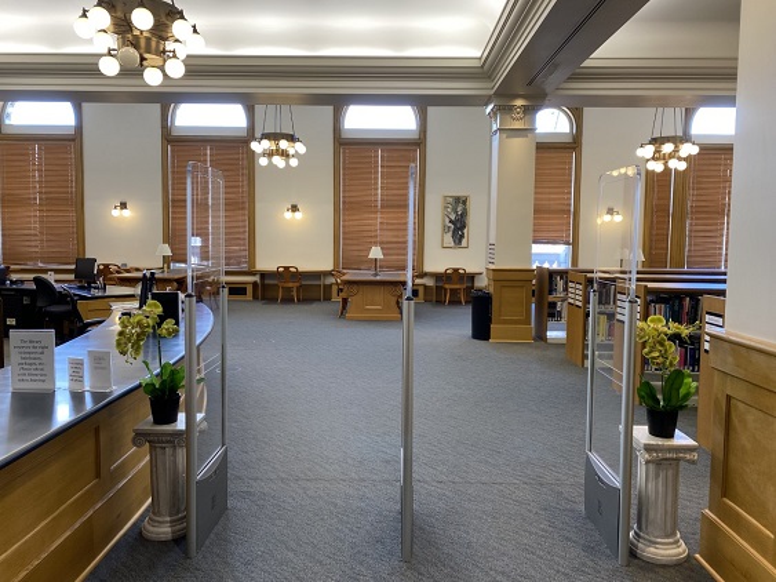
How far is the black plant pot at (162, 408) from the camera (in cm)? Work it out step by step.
Edges: (166, 395), (166, 425)
True size ≈ 13.9 cm
Size in pixels = 425 - 395 = 30 px
Focal length ≈ 610 px
Depth = focal length · true size / size in pixels = 610 · 13.9 / 30 = 282.6 cm
